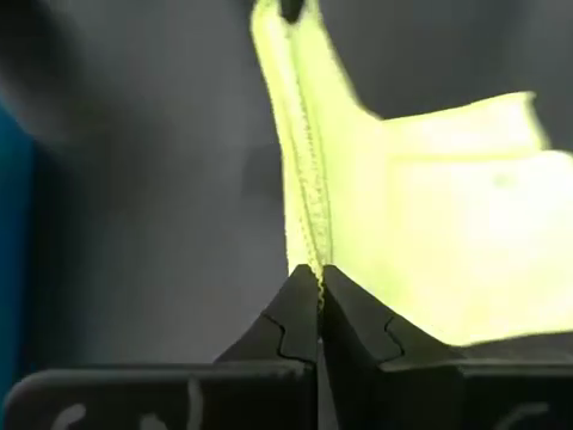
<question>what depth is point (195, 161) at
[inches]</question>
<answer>Approx. 11.2 inches</answer>
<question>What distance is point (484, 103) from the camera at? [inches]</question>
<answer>Approx. 10.9 inches</answer>
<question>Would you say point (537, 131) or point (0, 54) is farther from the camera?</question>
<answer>Point (0, 54)</answer>
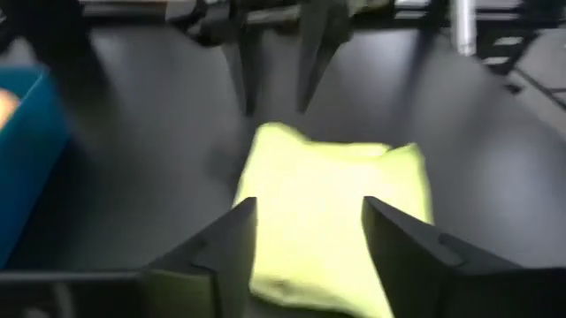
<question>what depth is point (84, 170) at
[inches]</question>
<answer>Approx. 10.5 inches</answer>
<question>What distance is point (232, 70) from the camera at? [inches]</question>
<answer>Approx. 8.9 inches</answer>
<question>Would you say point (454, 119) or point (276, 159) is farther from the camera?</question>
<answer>Point (454, 119)</answer>
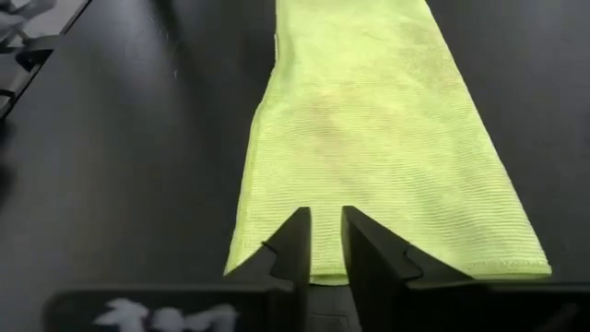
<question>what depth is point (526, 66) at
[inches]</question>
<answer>Approx. 9.6 inches</answer>
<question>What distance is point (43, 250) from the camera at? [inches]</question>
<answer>Approx. 6.9 inches</answer>
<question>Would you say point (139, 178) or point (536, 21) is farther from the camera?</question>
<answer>Point (536, 21)</answer>
